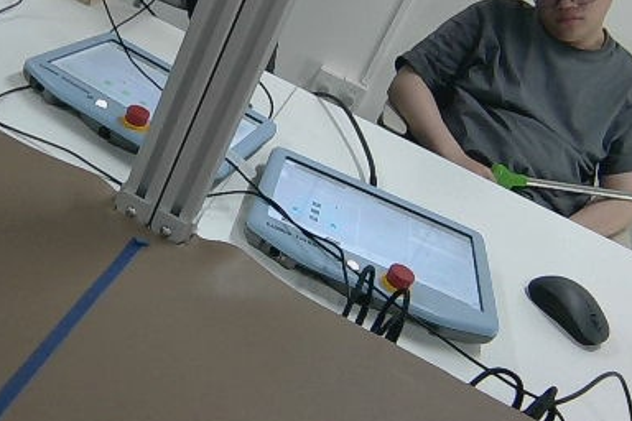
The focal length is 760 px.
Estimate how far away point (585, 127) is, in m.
1.644
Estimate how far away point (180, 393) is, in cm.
49.2
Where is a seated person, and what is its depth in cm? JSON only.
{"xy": [548, 97], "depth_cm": 163.7}
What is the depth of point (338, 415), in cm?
52.6
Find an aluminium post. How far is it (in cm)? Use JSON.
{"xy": [236, 13], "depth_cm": 53.9}
